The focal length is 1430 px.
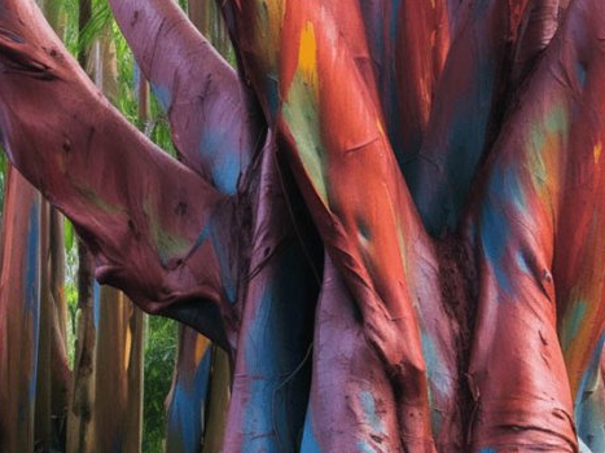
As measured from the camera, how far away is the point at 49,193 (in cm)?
615

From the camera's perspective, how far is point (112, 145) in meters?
6.13

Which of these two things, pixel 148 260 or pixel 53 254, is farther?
pixel 53 254

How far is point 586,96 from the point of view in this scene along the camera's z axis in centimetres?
550

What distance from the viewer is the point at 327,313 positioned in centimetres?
534

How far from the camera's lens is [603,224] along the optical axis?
5628mm

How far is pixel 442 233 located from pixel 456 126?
1.42ft

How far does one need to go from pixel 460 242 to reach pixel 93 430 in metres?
7.21

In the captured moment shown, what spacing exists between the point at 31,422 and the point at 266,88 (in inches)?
292

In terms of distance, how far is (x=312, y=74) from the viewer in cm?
502

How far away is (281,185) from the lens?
18.4ft

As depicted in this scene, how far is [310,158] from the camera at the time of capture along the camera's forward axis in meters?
5.01

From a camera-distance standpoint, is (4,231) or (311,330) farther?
(4,231)

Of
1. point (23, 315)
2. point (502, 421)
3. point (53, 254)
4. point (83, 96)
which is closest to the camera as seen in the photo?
point (502, 421)

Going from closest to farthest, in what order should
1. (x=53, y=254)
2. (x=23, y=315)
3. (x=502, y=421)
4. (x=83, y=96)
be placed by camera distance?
(x=502, y=421) < (x=83, y=96) < (x=23, y=315) < (x=53, y=254)

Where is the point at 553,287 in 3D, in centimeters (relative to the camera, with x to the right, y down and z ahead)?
(98, 24, 554)

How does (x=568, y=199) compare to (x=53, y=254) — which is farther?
(x=53, y=254)

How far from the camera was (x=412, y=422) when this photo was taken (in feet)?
16.8

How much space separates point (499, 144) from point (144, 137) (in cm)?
163

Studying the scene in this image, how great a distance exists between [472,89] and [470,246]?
0.62 metres

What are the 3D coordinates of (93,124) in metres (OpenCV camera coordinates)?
(-0.88, -0.43, 6.11)

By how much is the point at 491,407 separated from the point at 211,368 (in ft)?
21.2

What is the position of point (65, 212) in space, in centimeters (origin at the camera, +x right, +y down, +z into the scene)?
(-103, -6, 628)
